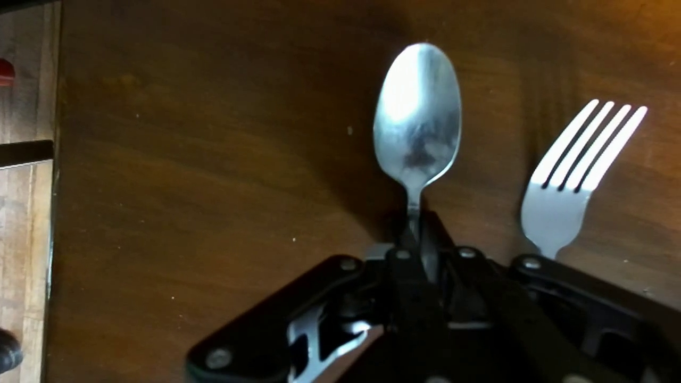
Looking at the picture, what's the actual width of the four-tined silver fork? Use millimeters. A rough figure will do.
27

Longest side of the four-tined silver fork — how long? Use millimeters. A rough figure will do.
66

Please determine how far apart the silver spoon at (417, 112) and the four-tined silver fork at (562, 197) are. Use millimeters. A rough figure will do.
74

